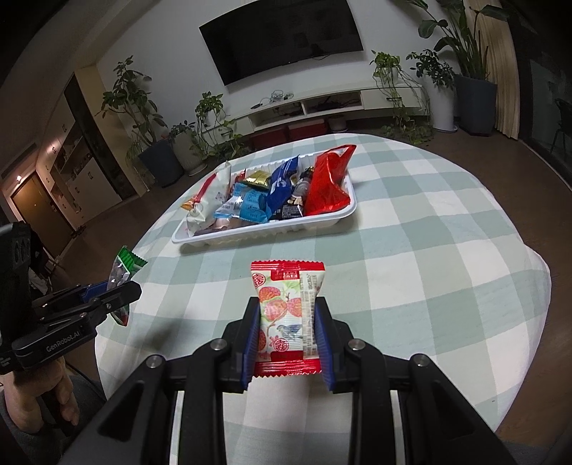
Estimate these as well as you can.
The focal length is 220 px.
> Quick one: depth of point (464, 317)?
approximately 13.1 centimeters
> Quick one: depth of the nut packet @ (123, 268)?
approximately 15.5 centimeters
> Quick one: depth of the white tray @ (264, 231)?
approximately 27.6 centimeters
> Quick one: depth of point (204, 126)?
approximately 180.0 centimeters
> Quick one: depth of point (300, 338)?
approximately 9.9 centimeters
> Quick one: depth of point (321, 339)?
approximately 8.3 centimeters
